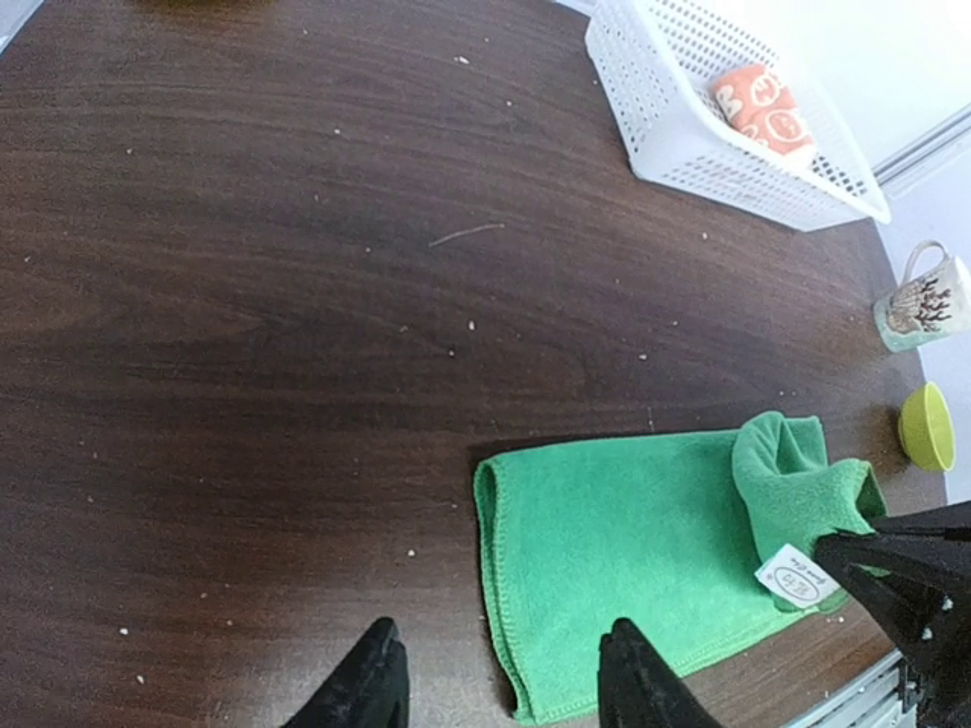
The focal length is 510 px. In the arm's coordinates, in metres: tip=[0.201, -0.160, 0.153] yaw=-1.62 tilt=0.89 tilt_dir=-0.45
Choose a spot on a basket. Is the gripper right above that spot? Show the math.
Basket: pixel (659, 52)
Going straight down, the gripper lands at: (366, 597)
Error right in the picture ≈ 0.134 m
Error up in the picture ≈ 0.334 m
Picture right, in the arm's axes = (cos(yaw), sin(yaw)) = (cos(-1.62), sin(-1.62)) = (-0.049, -0.999)
Picture up, in the arm's axes = (-sin(yaw), cos(yaw)) = (0.999, -0.049)
Move = error right * picture right + error up * picture up = 0.134 * (-0.049, -0.999) + 0.334 * (0.999, -0.049) = (0.327, -0.150) m
New position = tip + move = (0.201, -0.160) + (0.327, -0.150) = (0.528, -0.310) m
Distance to move = sqrt(0.327^2 + (-0.150)^2) = 0.360 m
Lined up (within 0.02 m)? 0.360 >= 0.02, so no
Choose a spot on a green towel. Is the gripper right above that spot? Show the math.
Green towel: pixel (628, 527)
Going straight down, the gripper lands at: (366, 597)
Error right in the picture ≈ 0.144 m
Error up in the picture ≈ 0.038 m
Picture right, in the arm's axes = (cos(yaw), sin(yaw)) = (cos(-1.62), sin(-1.62)) = (-0.049, -0.999)
Picture up, in the arm's axes = (-sin(yaw), cos(yaw)) = (0.999, -0.049)
Move = error right * picture right + error up * picture up = 0.144 * (-0.049, -0.999) + 0.038 * (0.999, -0.049) = (0.031, -0.146) m
New position = tip + move = (0.201, -0.160) + (0.031, -0.146) = (0.232, -0.306) m
Distance to move = sqrt(0.031^2 + (-0.146)^2) = 0.149 m
Lined up (within 0.02 m)? 0.149 >= 0.02, so no
